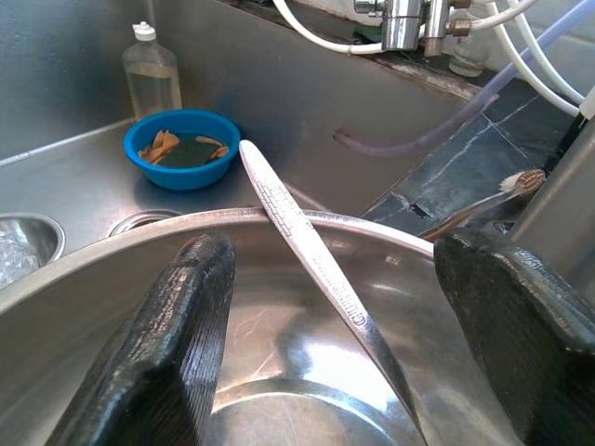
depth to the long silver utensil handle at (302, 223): 5.2 inches.
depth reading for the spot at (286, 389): 5.1 inches.
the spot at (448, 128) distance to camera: 14.3 inches.
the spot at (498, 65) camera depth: 13.9 inches.
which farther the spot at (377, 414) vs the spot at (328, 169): The spot at (328, 169).
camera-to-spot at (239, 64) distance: 20.6 inches.
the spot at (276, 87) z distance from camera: 19.5 inches.
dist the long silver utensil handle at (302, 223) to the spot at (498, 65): 12.9 inches.
